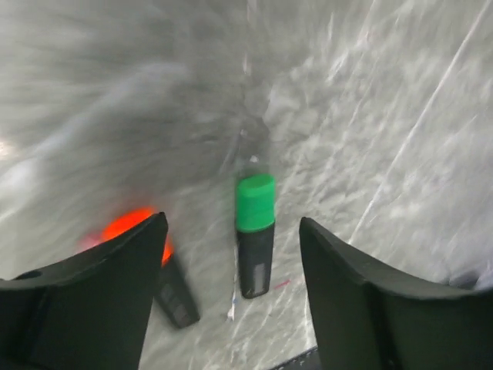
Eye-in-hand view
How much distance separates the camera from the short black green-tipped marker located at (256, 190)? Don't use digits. Seven inches.
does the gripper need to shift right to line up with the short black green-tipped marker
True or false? True.
